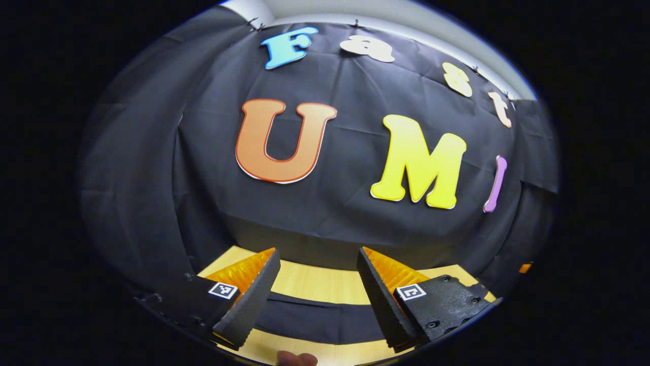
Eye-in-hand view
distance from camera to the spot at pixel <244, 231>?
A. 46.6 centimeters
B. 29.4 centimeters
A.
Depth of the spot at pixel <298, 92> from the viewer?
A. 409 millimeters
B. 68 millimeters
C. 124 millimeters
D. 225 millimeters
A.
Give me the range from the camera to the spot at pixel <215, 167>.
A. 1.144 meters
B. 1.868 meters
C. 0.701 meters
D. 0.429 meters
D.
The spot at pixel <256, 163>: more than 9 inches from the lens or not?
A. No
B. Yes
B.
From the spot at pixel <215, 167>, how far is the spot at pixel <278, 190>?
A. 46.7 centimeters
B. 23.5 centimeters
B.
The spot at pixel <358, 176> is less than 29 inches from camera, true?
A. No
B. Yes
B.
